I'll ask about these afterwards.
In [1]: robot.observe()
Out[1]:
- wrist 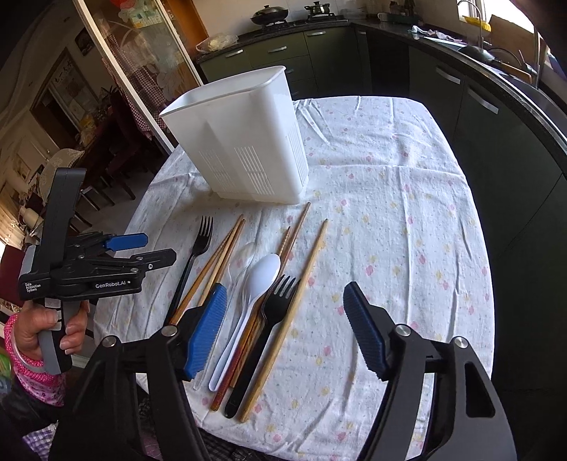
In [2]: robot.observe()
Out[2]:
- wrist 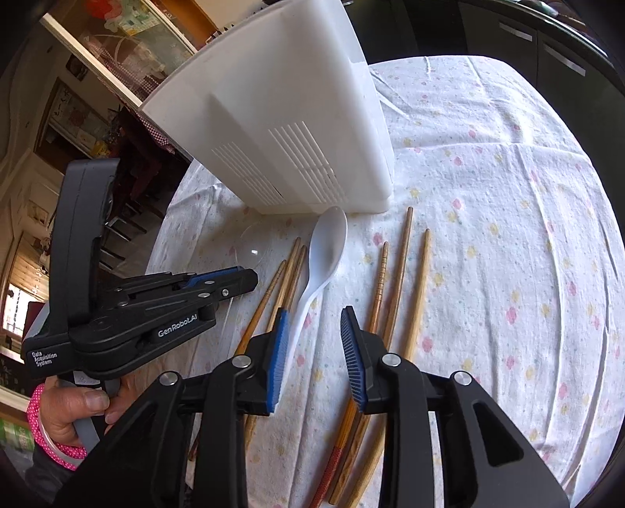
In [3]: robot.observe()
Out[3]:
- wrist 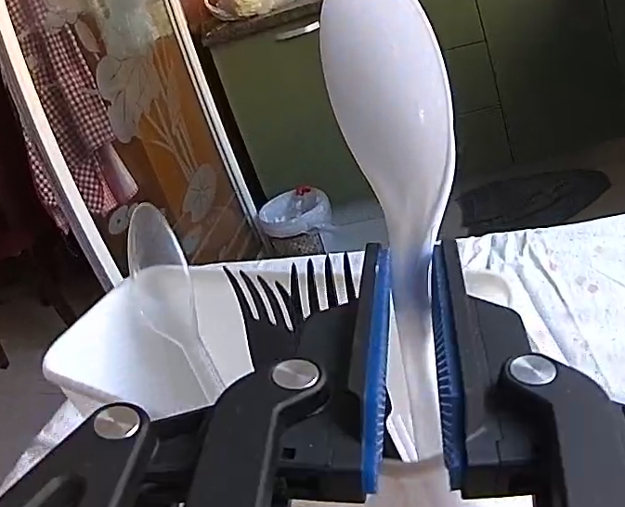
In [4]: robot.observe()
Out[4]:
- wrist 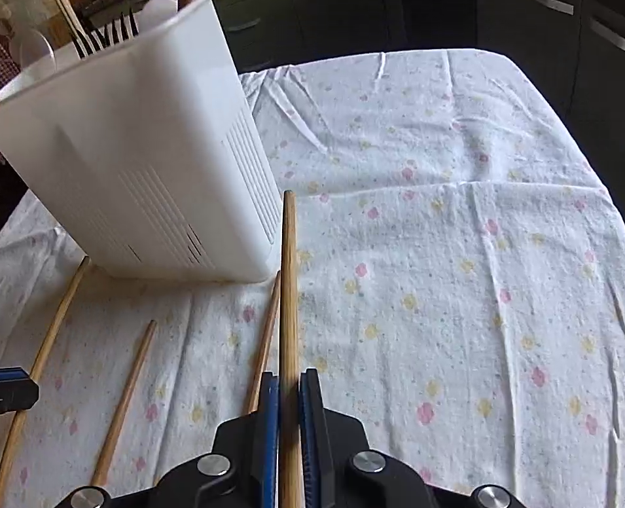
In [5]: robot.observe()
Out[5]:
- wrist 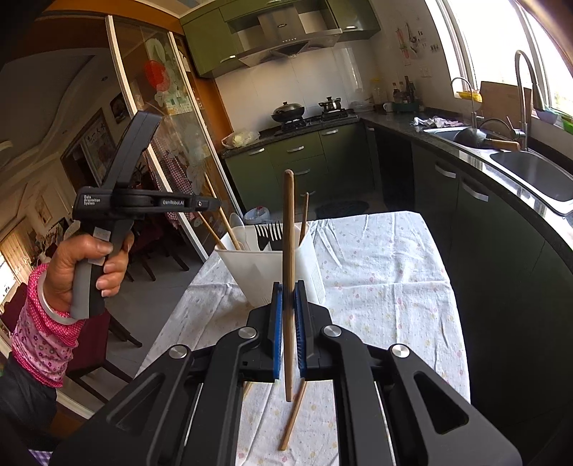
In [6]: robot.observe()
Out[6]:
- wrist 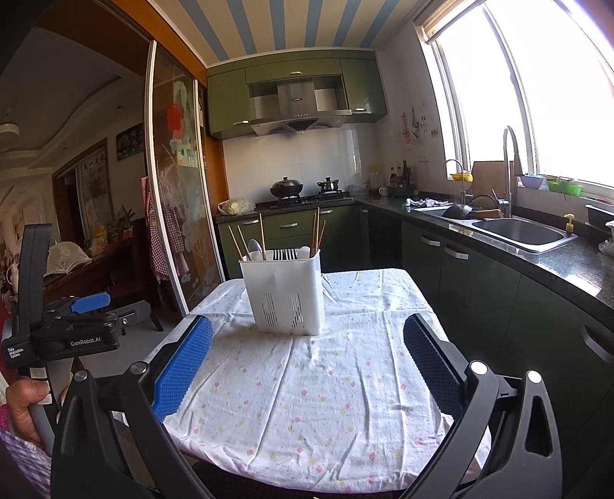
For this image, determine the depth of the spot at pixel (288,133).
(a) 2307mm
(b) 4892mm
(a) 2307mm
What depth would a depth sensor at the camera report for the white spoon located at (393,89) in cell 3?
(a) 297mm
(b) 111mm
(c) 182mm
(b) 111mm
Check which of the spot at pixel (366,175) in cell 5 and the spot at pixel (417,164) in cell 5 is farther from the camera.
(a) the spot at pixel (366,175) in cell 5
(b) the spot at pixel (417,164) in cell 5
(a) the spot at pixel (366,175) in cell 5
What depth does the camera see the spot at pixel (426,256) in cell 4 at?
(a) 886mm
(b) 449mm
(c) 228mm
(c) 228mm
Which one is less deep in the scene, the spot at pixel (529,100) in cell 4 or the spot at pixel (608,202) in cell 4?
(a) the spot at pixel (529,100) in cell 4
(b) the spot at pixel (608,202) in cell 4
(b) the spot at pixel (608,202) in cell 4
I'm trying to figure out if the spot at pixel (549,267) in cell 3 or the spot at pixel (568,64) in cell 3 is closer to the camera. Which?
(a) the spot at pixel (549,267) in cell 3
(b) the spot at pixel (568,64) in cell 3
(a) the spot at pixel (549,267) in cell 3
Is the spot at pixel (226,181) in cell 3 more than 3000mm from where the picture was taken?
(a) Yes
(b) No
(b) No
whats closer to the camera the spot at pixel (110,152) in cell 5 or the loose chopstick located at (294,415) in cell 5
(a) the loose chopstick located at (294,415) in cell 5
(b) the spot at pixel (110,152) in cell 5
(a) the loose chopstick located at (294,415) in cell 5
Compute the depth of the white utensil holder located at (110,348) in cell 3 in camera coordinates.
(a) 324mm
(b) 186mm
(b) 186mm
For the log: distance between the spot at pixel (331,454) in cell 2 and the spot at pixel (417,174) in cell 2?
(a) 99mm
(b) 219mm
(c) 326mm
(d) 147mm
(b) 219mm
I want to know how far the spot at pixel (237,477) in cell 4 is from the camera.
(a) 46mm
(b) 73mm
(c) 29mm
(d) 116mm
(b) 73mm
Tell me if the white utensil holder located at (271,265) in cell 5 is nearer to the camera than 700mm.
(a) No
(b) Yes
(b) Yes
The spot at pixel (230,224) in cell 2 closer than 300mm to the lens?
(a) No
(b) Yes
(b) Yes
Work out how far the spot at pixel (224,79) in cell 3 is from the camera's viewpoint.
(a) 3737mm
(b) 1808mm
(b) 1808mm
